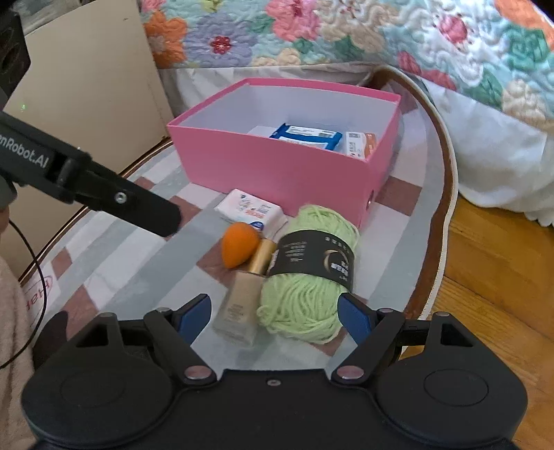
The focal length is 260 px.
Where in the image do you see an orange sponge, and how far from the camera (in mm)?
(239, 249), 272 mm

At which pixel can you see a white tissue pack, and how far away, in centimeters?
(248,209), 31.4 centimeters

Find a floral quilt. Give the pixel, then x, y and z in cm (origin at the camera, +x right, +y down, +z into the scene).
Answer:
(381, 38), at (15.6, -29.3, 26.9)

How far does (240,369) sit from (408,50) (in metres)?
0.442

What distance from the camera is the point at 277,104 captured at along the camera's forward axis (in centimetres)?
42.9

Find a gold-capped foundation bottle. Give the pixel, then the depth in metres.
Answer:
(248, 298), 0.225 metres

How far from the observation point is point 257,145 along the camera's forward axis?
0.258 meters

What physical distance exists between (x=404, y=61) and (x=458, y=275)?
305 mm

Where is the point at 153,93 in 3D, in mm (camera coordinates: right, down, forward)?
(-264, -313, 449)

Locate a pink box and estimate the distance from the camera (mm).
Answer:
(277,170), 271 mm

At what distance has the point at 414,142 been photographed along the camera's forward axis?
342 millimetres

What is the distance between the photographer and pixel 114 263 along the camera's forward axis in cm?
31.5

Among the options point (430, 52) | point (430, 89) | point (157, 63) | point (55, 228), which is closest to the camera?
point (430, 52)

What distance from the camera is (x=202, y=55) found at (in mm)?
441

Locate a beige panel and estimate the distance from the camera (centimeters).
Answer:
(87, 69), 30.0 centimeters

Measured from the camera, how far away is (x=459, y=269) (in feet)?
0.814

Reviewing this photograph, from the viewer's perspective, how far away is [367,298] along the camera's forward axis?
0.245m

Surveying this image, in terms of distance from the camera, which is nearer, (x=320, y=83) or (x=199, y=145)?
(x=199, y=145)

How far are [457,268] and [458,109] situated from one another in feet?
0.691

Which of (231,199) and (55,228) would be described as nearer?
(231,199)

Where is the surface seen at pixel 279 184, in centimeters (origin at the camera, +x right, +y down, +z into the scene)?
(0.5, -6.1, 28.7)

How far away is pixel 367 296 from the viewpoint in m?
0.246

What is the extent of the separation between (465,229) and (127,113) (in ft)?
2.068
